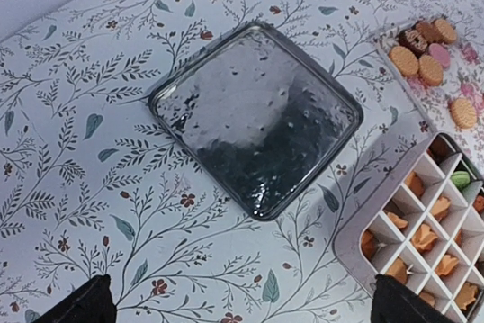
Prompt: quick one: does the tray at <261, 116> move right or left to get to the cookie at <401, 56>?
A: right B: left
Response: A: right

Prompt: If the gripper were moved 60 cm forward, would its fingertips pass beyond the tray at <261, 116>?
A: Yes B: No
Response: A: Yes

